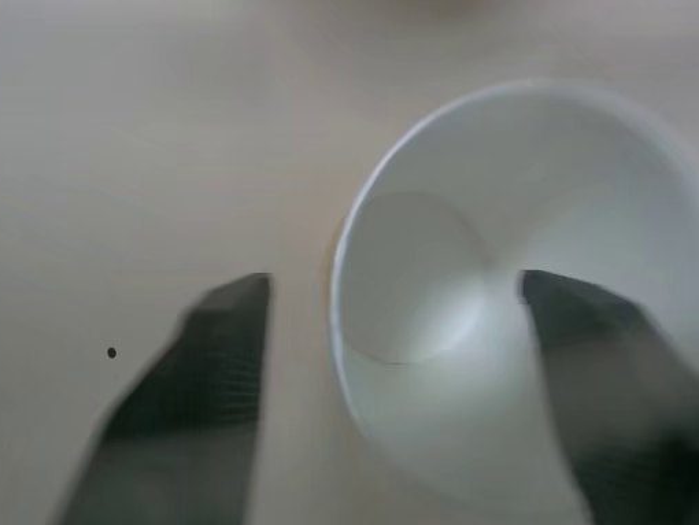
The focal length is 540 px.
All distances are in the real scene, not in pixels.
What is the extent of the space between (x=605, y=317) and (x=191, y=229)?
4.71 inches

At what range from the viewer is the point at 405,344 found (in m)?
0.167

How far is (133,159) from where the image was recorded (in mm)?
156

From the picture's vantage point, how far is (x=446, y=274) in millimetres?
171

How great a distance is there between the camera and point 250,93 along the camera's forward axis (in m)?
0.160

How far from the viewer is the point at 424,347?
6.60 inches

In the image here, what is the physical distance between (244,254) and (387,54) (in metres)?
0.077

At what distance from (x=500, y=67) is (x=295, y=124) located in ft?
0.227

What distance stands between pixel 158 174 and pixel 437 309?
0.308ft

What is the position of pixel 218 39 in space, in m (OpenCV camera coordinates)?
(-0.039, -0.066, 0.157)

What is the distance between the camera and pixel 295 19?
16.2 cm

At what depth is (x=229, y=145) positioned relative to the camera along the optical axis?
16.0 centimetres

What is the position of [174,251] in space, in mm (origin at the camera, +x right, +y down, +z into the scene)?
(-52, -3, 160)

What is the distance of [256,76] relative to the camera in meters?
0.160

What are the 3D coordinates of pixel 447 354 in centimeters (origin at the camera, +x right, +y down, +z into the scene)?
(3.0, 2.8, 16.7)

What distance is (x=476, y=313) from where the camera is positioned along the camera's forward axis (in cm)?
16.9

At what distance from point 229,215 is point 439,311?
7.1 centimetres

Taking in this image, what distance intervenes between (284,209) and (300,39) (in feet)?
0.172
